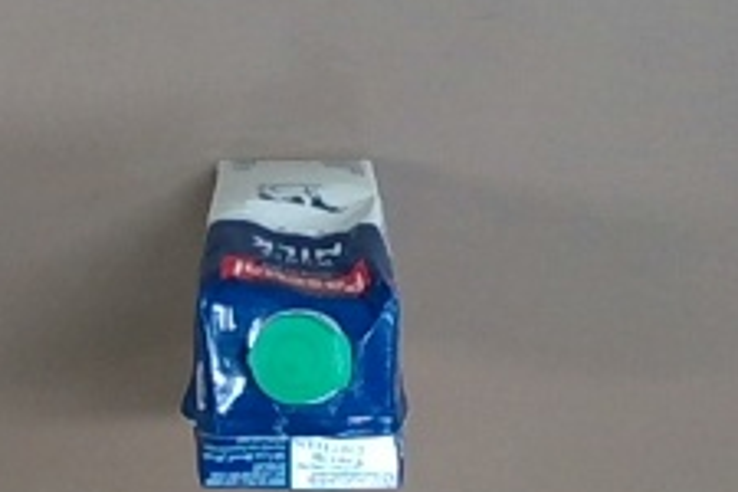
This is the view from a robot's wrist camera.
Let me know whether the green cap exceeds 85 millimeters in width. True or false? False.
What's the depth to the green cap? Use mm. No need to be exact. 432
